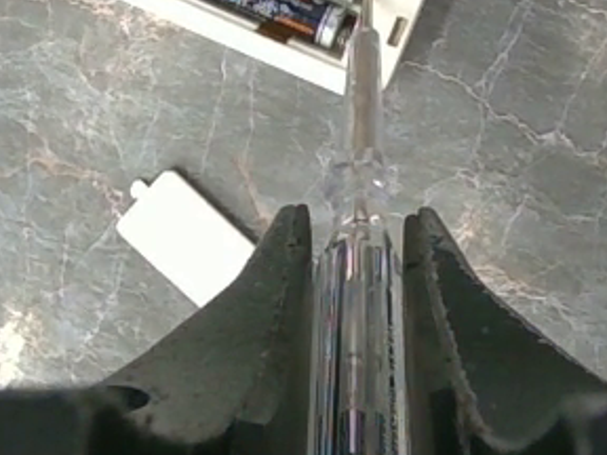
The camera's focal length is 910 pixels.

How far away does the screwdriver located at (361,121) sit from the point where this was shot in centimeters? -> 15.9 centimeters.
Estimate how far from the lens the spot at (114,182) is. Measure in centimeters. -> 24.4 centimeters.
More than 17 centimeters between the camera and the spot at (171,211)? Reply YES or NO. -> YES.
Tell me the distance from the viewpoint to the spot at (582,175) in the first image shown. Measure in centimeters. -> 21.6 centimeters.
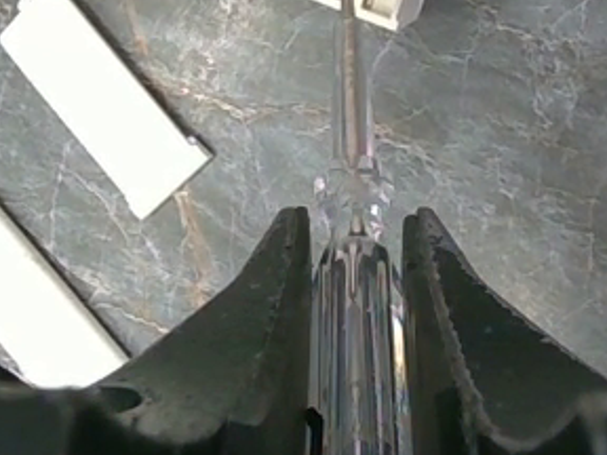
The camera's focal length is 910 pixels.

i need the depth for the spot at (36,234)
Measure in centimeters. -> 25.8 centimeters.
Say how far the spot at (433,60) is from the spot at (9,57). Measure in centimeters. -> 11.5 centimeters.
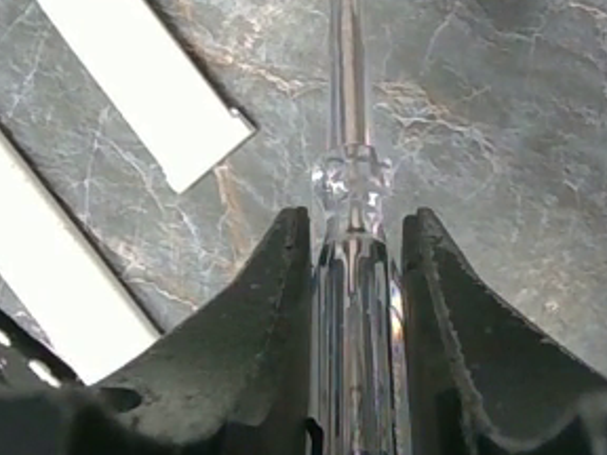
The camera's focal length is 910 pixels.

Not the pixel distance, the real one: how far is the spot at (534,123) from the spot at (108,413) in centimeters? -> 16.6 centimeters.
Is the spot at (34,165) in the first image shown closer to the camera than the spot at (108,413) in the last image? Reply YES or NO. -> NO.
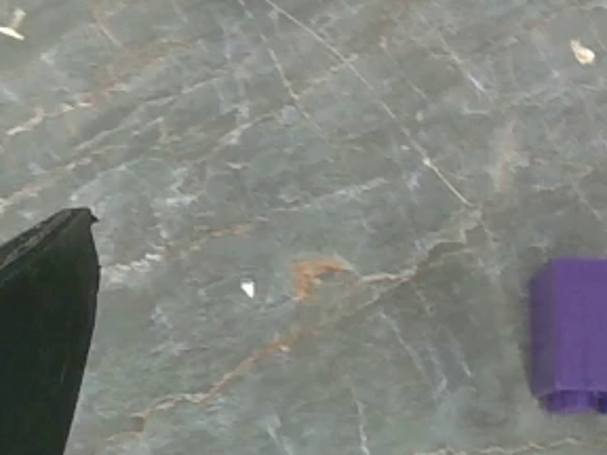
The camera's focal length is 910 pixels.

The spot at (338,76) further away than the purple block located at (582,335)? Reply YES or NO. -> YES.
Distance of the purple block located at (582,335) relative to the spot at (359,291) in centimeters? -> 7.3 centimeters.
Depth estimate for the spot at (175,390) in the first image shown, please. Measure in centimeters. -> 7.9 centimeters.
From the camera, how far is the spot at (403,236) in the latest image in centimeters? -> 30.2 centimeters.
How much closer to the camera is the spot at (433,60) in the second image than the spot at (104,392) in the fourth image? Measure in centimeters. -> 8.4 centimeters.
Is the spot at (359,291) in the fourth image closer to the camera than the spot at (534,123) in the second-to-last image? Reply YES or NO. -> NO.
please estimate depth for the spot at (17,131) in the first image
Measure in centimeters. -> 24.4 centimeters.
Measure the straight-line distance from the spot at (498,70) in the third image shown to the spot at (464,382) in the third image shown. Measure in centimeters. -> 12.5 centimeters.
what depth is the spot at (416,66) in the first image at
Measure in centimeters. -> 21.4 centimeters.
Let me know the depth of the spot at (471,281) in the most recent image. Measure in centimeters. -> 29.8 centimeters.
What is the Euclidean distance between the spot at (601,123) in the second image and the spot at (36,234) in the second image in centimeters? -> 15.4 centimeters.
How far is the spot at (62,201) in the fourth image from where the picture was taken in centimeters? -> 30.9 centimeters.
